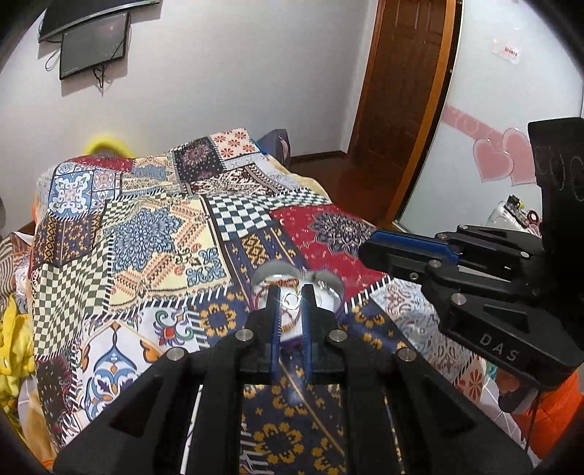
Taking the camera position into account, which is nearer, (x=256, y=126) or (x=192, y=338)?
(x=192, y=338)

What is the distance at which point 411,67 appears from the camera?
47.87 inches

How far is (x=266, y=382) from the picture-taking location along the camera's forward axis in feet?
0.22

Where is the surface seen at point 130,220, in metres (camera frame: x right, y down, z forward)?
(-0.268, -0.025, 0.301)

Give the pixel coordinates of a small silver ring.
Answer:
[291,300]

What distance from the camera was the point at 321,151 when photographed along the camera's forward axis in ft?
6.73

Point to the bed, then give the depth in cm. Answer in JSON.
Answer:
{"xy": [146, 227], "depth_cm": 29.3}

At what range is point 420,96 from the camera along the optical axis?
4.213 ft

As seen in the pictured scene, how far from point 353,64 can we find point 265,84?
91.8 cm

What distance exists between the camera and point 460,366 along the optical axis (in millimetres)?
167

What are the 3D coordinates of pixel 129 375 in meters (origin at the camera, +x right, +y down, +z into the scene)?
(-0.148, 0.126, 0.131)

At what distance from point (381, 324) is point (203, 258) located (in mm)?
233

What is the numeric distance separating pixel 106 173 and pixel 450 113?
1364 millimetres

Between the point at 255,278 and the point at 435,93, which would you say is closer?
the point at 255,278

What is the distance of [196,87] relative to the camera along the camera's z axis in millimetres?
1027

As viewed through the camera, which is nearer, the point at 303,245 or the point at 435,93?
the point at 303,245

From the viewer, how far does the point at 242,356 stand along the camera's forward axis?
0.07 meters

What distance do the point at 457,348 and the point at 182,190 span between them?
0.62 meters

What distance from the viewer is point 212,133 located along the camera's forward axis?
1302 mm
